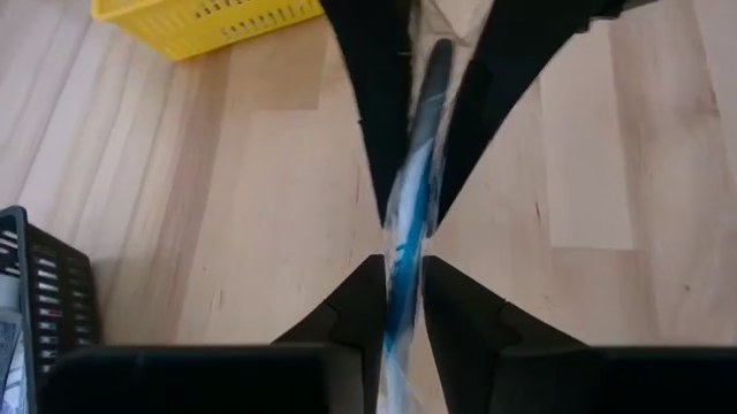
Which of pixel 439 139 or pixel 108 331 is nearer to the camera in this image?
pixel 439 139

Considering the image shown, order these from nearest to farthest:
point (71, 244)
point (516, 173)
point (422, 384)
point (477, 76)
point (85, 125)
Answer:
1. point (477, 76)
2. point (422, 384)
3. point (516, 173)
4. point (71, 244)
5. point (85, 125)

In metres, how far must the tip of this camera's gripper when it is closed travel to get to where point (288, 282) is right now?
0.12

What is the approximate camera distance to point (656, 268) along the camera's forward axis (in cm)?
18.4

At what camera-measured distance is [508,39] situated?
0.08m

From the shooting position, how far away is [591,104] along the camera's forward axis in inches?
8.58

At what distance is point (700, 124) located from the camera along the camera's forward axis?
20.5 cm

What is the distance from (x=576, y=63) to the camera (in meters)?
0.23

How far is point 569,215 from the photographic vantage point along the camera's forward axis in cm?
19.9

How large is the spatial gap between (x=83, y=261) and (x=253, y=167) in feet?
0.38

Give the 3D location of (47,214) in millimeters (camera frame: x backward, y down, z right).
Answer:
(-250, 3, -220)

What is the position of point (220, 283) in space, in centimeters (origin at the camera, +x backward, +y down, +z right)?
(-21.6, 4.2, -8.8)

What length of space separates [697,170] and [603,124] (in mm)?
52

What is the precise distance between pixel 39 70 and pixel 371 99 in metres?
0.34

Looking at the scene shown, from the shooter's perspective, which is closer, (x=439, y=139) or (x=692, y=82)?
(x=439, y=139)

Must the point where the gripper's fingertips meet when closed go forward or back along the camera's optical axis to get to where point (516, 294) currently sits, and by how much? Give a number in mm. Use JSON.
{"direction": "forward", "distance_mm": 81}

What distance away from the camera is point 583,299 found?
0.607 feet

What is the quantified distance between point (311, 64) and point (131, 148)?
0.14m

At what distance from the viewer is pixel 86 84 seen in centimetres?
28.4

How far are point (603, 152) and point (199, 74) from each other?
27.1cm

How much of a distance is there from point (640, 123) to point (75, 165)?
36.6 cm

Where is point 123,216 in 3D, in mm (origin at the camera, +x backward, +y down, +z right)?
(-241, 4, -161)

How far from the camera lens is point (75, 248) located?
0.24 meters

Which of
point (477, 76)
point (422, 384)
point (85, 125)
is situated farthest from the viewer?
point (85, 125)

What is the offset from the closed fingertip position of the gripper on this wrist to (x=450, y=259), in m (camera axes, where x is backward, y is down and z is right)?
(-0.091, 0.007, 0.033)

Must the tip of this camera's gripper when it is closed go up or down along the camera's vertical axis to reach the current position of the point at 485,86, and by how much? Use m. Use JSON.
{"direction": "up", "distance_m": 0.048}
